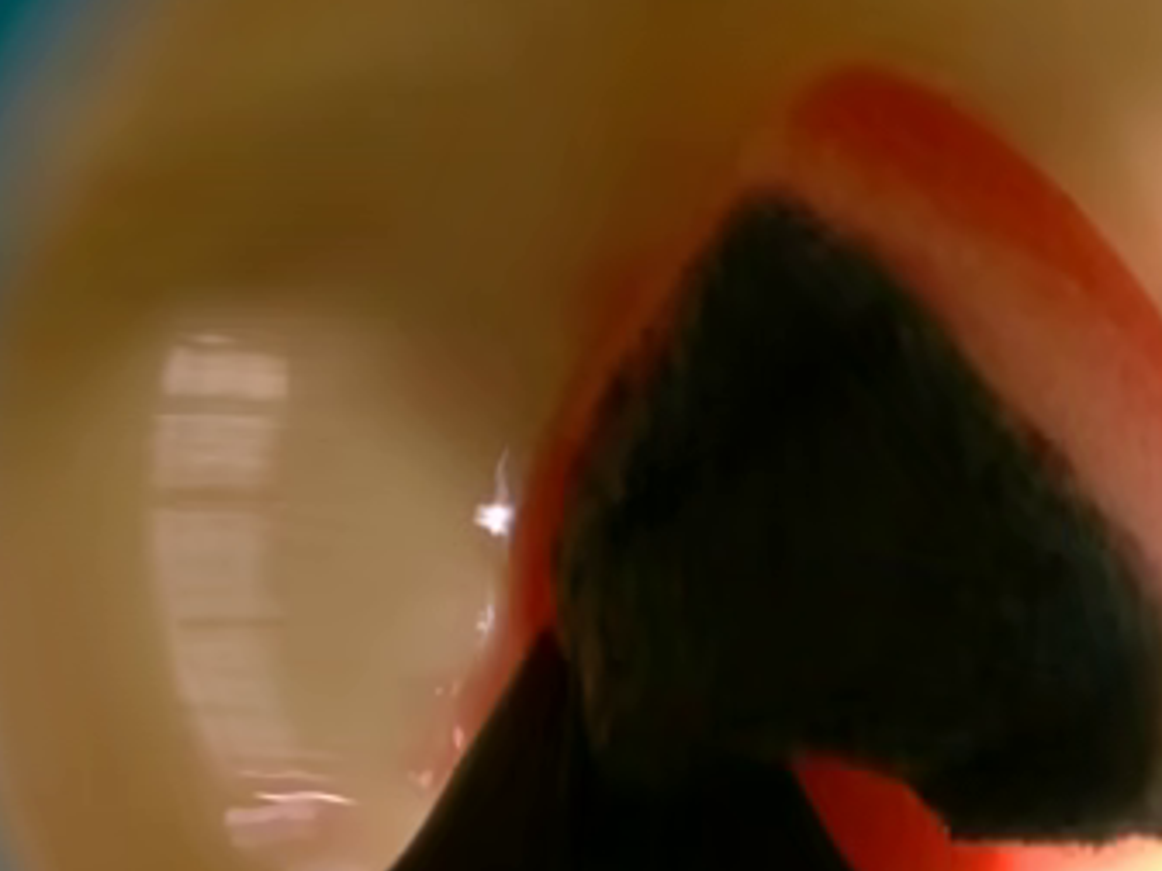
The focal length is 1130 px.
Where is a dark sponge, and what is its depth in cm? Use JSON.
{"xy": [852, 585], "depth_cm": 8.3}
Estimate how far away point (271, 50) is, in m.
0.09
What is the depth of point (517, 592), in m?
0.10
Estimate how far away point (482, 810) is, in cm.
6.4
